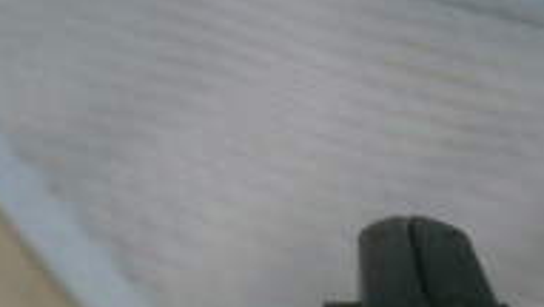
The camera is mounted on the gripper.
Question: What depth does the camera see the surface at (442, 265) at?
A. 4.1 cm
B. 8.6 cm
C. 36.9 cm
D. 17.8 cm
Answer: B

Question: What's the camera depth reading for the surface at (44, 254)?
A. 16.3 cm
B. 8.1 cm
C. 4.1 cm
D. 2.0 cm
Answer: A

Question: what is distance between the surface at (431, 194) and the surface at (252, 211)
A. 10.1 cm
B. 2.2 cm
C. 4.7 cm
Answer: C

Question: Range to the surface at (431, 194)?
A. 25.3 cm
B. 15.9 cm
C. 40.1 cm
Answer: B

